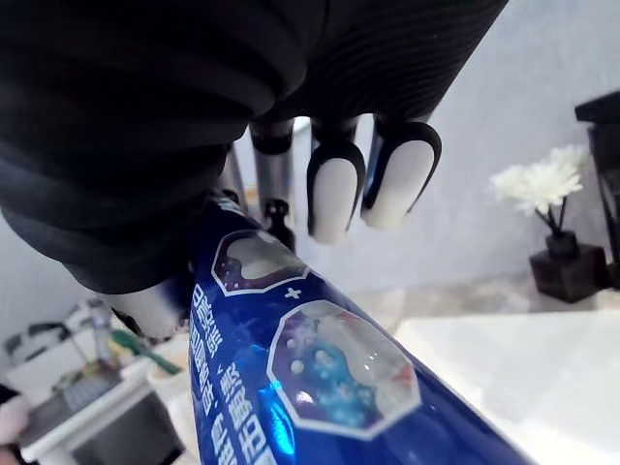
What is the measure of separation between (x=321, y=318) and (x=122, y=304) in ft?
0.228

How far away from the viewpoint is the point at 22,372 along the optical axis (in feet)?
3.465

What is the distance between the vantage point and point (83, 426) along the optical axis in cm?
73.7

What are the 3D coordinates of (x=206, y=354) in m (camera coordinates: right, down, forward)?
(-0.023, 0.026, 0.070)

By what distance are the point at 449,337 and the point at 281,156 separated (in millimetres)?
340

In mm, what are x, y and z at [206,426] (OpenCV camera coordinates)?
(-20, 39, 63)

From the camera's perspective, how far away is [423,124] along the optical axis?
9.1 centimetres

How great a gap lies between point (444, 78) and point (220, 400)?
9.0 centimetres

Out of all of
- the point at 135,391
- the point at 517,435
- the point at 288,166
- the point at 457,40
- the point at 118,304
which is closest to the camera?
the point at 457,40

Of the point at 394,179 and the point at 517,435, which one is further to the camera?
the point at 517,435

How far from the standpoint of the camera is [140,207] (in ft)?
0.217

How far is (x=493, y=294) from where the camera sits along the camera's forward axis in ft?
1.263

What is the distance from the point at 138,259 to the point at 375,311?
45.4 centimetres

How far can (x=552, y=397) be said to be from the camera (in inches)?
11.60

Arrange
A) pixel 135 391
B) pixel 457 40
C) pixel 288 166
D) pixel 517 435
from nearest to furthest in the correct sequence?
1. pixel 457 40
2. pixel 288 166
3. pixel 517 435
4. pixel 135 391

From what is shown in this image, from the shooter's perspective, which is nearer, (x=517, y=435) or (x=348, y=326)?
(x=348, y=326)

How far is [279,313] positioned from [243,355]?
11mm

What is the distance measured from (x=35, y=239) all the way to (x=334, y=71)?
0.270 feet

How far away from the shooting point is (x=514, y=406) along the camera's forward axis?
12.54 inches

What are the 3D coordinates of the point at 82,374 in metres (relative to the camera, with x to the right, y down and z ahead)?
(-0.768, 0.455, 1.029)

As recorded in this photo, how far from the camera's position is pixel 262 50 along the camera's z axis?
0.049 meters

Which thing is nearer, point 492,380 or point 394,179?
point 394,179

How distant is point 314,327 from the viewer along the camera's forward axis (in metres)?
0.062
